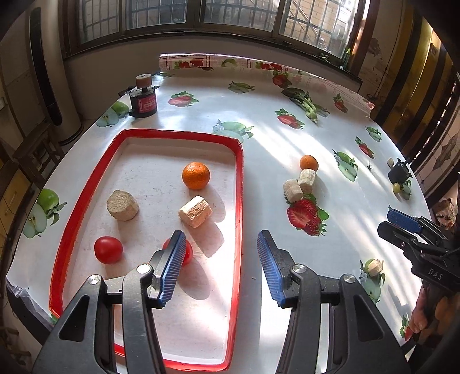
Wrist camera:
the tan chunk at 194,213 width (real) (cm):
3.4
the red-rimmed tray at 147,156 depth (from camera) (cm):
26.6
sensor-to-cork lid at 144,79 distance (cm):
27.7
distance from camera to the tan chunk at 194,213 (cm):
19.0
